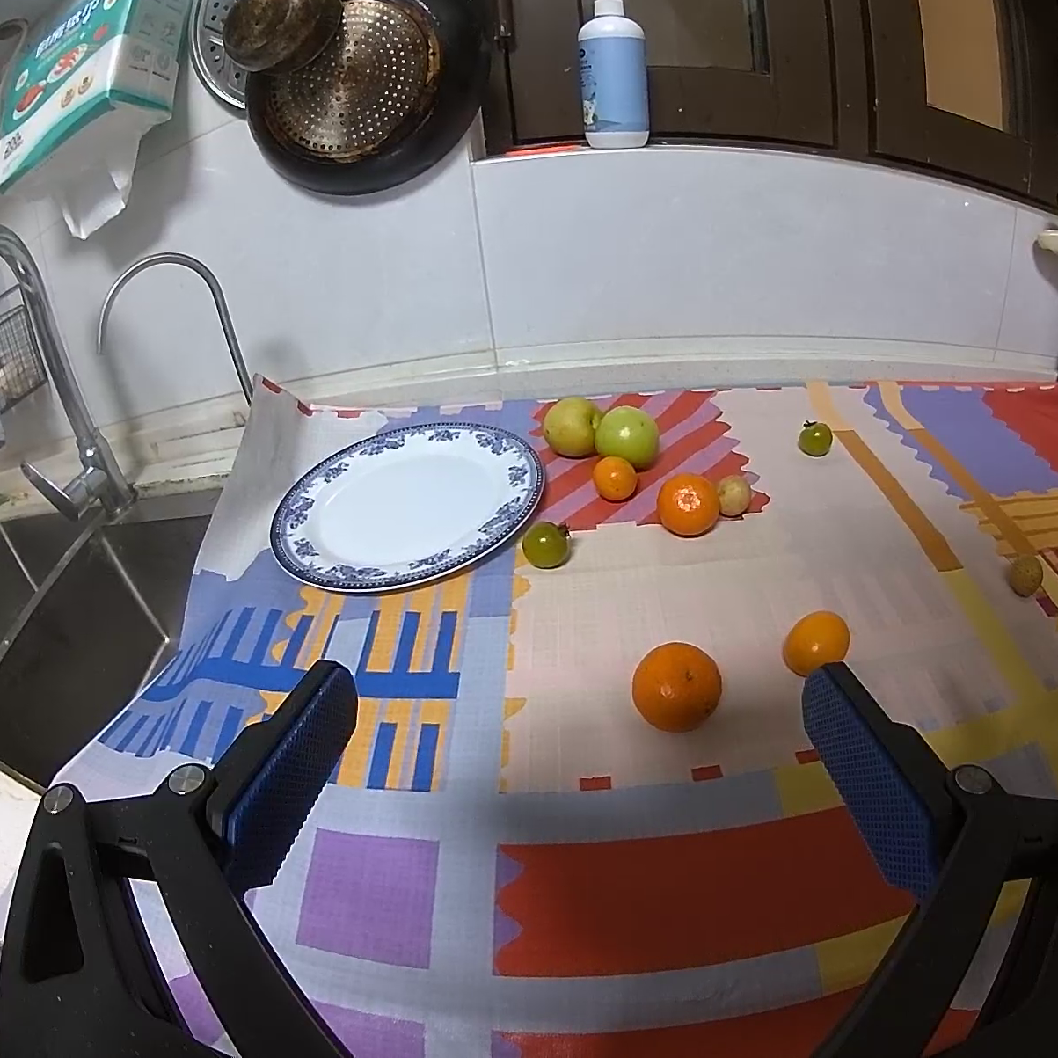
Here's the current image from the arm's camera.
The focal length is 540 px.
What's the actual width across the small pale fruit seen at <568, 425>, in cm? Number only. 4.3
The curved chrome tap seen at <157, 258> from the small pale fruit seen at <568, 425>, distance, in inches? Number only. 15.0
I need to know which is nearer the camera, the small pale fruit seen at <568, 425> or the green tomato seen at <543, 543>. green tomato
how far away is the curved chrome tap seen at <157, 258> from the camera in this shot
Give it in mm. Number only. 301
